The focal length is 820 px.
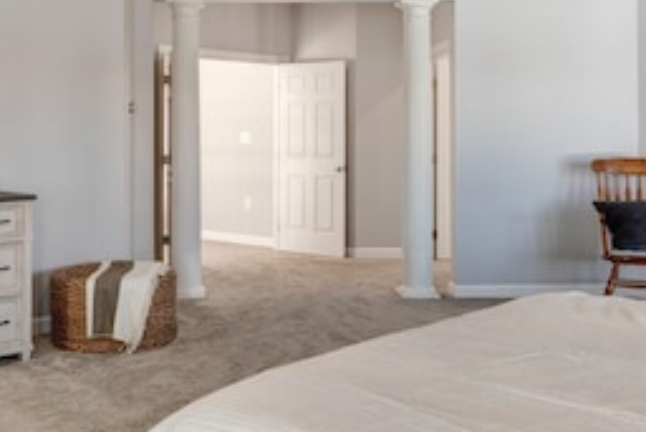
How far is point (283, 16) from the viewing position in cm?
781

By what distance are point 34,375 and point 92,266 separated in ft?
2.73

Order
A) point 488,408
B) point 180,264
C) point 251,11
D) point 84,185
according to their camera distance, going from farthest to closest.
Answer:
point 251,11 > point 180,264 > point 84,185 > point 488,408

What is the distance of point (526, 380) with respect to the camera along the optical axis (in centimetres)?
191

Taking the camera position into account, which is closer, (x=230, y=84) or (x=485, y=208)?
(x=485, y=208)

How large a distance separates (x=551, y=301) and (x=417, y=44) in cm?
356

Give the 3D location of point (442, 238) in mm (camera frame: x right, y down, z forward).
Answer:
(1072, 178, 7775)

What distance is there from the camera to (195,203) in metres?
5.77

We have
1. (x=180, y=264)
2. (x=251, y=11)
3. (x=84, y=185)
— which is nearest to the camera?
(x=84, y=185)

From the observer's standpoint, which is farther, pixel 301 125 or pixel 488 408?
pixel 301 125

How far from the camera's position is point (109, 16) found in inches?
190

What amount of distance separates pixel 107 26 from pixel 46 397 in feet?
7.59

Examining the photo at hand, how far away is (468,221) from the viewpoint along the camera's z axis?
19.9ft

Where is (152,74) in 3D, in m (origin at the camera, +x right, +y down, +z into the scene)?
(-1.19, -0.98, 5.54)

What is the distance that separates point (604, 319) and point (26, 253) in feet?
9.08

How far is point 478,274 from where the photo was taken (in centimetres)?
609

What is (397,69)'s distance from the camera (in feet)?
24.9

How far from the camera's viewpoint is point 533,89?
5.97 metres

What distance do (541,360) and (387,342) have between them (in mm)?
370

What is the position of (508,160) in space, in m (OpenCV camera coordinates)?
(1.30, -0.42, 6.02)

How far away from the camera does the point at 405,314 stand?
5446 mm

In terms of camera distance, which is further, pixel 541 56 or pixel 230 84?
pixel 230 84

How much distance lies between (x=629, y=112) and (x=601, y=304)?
3.72 meters
